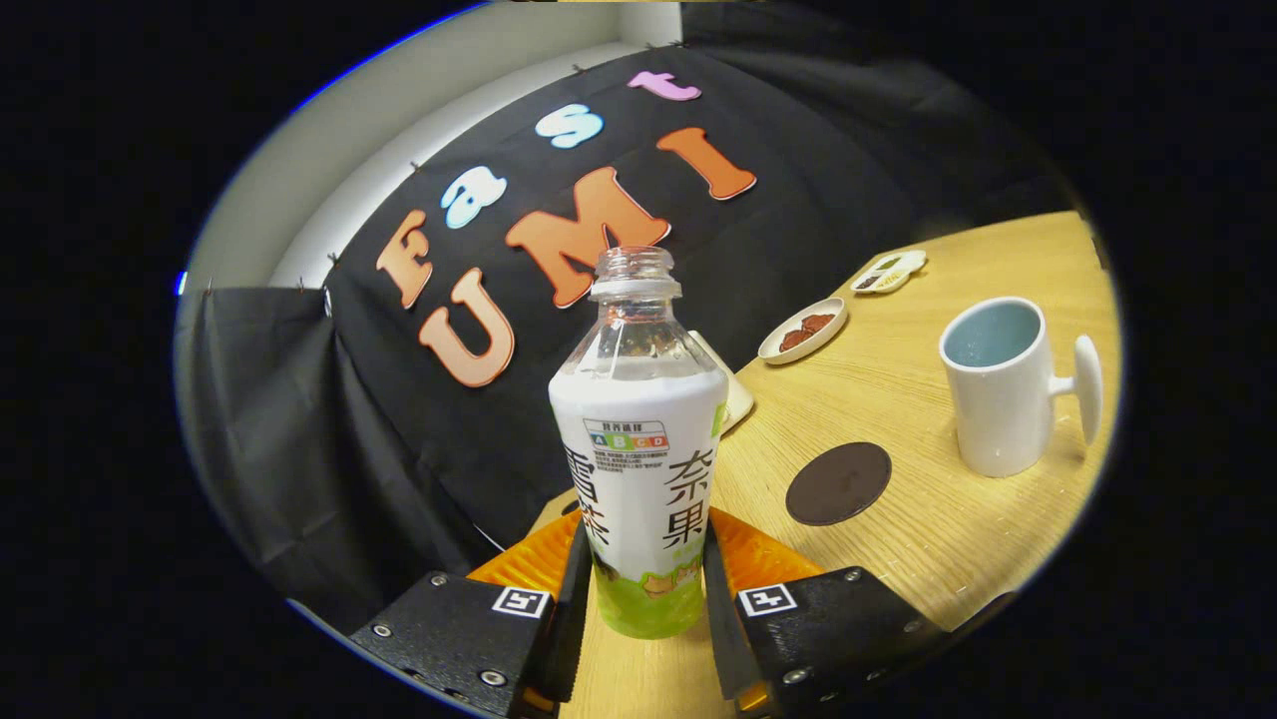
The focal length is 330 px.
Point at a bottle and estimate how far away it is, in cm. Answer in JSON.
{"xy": [638, 449], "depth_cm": 8.5}
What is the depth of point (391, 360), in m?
0.762
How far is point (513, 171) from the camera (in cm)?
68.3
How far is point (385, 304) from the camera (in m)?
0.754
